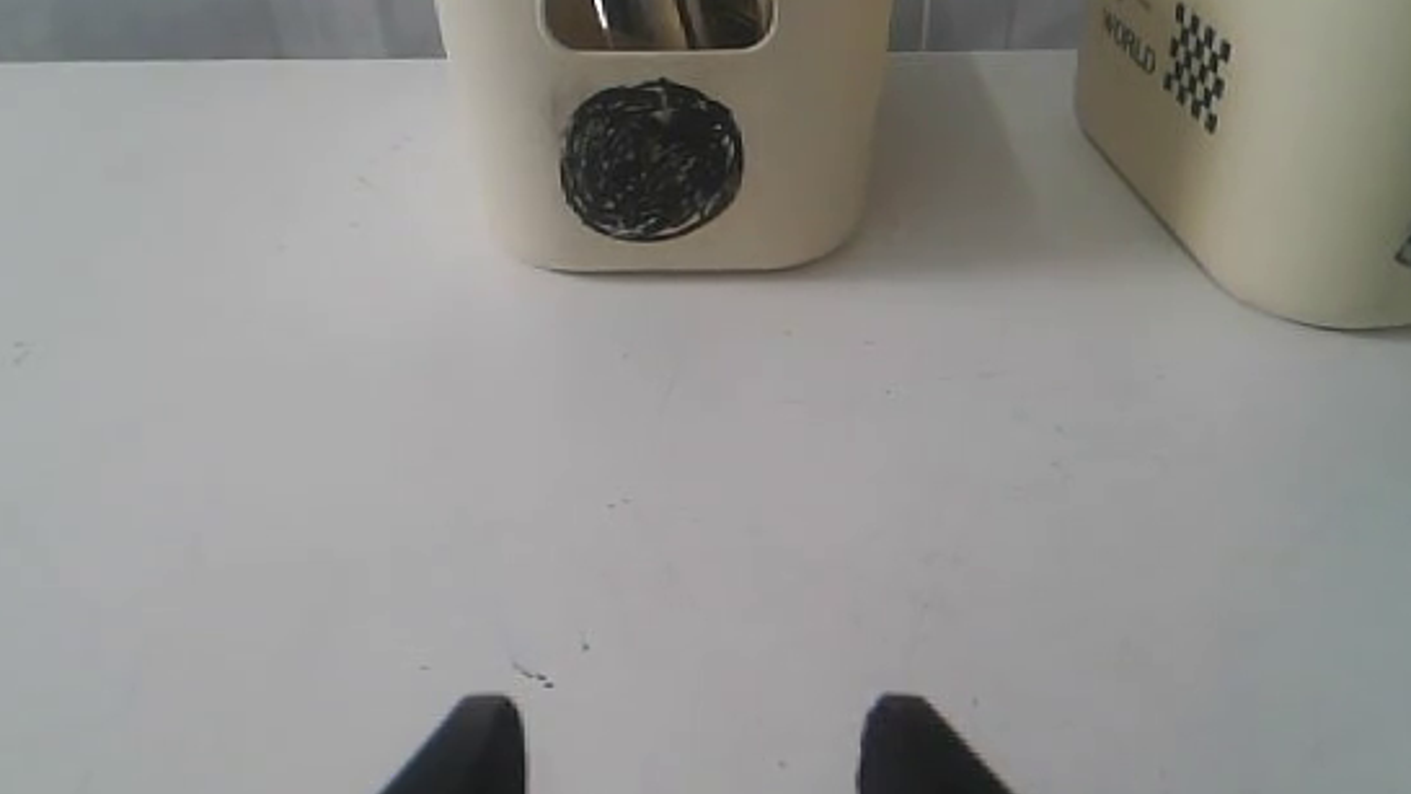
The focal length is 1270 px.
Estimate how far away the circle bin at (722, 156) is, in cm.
45.9
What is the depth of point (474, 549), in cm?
37.4
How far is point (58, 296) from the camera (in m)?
0.499
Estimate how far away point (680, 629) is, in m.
0.345
